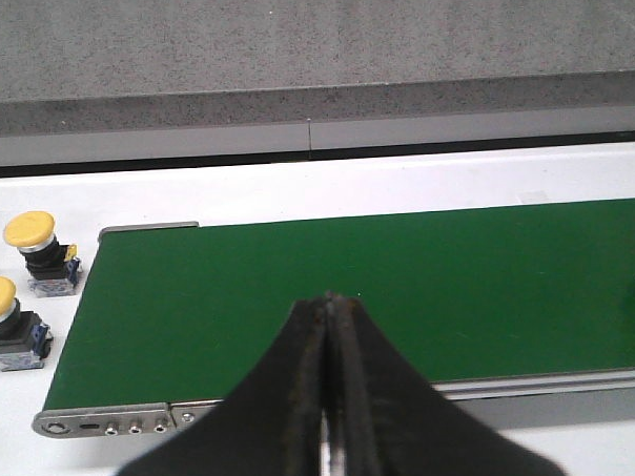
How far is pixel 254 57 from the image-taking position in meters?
0.56

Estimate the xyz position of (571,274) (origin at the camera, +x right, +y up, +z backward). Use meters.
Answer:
(0.181, -0.026, -0.371)

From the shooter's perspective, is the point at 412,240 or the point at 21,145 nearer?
the point at 412,240

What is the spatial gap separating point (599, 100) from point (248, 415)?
59.0 cm

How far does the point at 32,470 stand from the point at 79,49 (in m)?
0.44

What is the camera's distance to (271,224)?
41.7 centimetres

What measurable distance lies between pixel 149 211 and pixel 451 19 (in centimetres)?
41.9

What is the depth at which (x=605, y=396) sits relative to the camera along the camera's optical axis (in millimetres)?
379

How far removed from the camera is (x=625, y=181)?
54.0 centimetres

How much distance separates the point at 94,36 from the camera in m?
0.60

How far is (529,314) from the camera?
1.144ft

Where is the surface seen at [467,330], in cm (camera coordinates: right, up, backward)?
(9.8, -6.0, -34.1)

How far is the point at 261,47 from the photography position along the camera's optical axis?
0.57m

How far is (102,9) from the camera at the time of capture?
66.1cm

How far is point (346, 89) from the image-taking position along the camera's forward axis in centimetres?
51.5

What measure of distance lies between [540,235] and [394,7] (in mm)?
387

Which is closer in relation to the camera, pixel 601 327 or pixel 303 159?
pixel 601 327

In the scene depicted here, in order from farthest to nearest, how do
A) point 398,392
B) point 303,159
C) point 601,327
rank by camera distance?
1. point 303,159
2. point 601,327
3. point 398,392

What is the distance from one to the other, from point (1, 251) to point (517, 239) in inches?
18.34

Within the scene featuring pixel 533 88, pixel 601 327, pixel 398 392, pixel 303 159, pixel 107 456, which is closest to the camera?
pixel 398 392

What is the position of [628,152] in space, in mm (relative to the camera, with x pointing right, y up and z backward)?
(347, 95, -573)

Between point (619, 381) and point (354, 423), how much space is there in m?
0.32

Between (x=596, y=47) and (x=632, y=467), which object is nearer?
(x=632, y=467)
